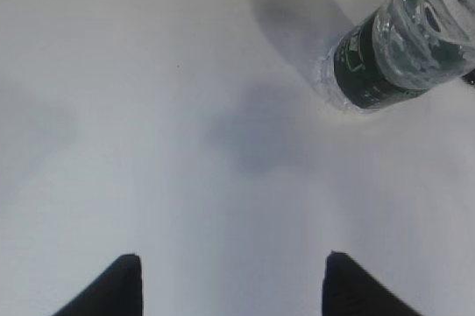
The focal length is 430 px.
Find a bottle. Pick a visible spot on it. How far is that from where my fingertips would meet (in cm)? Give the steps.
Where the fingertips would meet: at (233, 284), depth ≈ 12.0 cm
Bottle: at (442, 24), depth ≈ 20.4 cm
Forward = object depth − fingertip depth = 20.4 − 12.0 = 8.4 cm
Right of the fingertips ≈ 9.9 cm
Down from the fingertips ≈ -10.1 cm
Straight-line distance = √(forward² + right² + down²) = √(8.4² + 9.9² + (-10.1)²) = 16.4 cm
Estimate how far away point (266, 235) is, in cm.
29.8
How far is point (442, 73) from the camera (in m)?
0.225
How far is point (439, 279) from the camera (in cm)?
31.6
